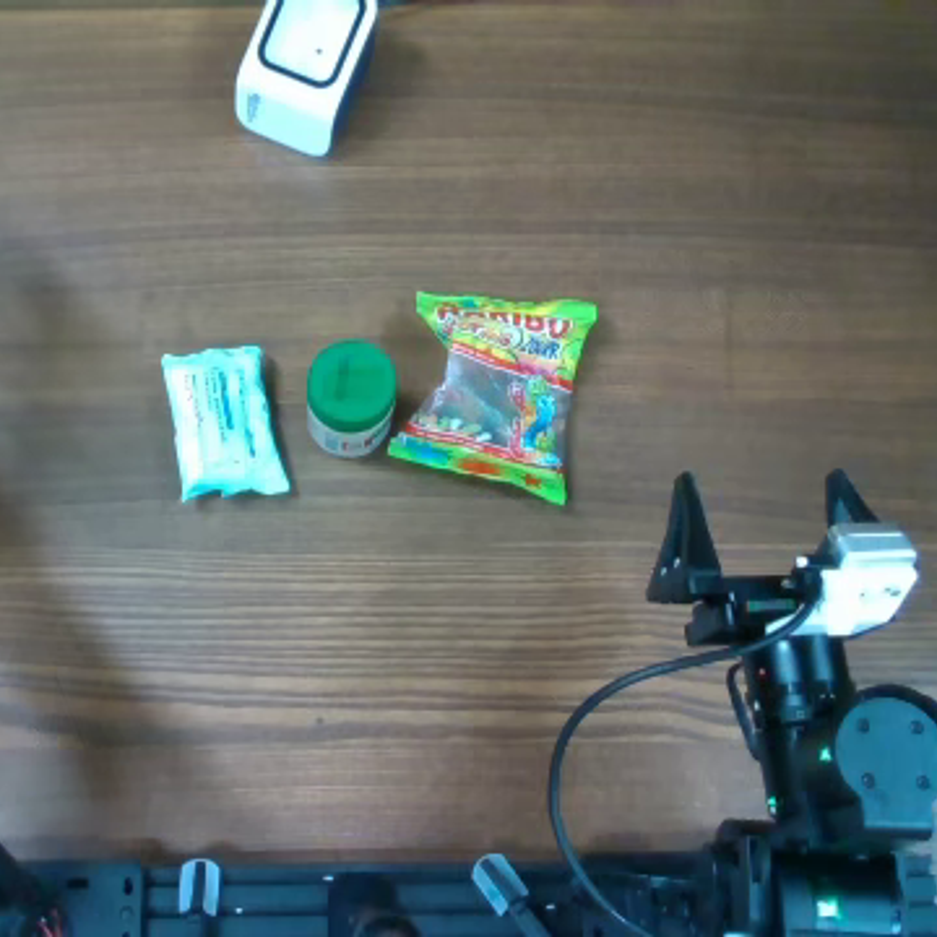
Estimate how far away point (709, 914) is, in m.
0.725
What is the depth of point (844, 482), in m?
0.732
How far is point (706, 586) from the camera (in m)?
0.683
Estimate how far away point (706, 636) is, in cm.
71.2
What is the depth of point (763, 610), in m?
0.676
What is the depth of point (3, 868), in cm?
71.2
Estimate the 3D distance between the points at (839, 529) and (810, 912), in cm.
23.9
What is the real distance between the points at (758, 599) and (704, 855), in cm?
16.8
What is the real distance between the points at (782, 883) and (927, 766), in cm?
10.5
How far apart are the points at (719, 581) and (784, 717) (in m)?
0.083
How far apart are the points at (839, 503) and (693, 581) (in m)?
0.137
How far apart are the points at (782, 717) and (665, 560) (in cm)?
11.5
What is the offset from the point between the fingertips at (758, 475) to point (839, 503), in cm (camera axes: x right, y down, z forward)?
5.1, 1.8, 0.2
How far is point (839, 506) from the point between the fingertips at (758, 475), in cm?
5.5
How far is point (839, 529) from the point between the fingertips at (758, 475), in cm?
6.2
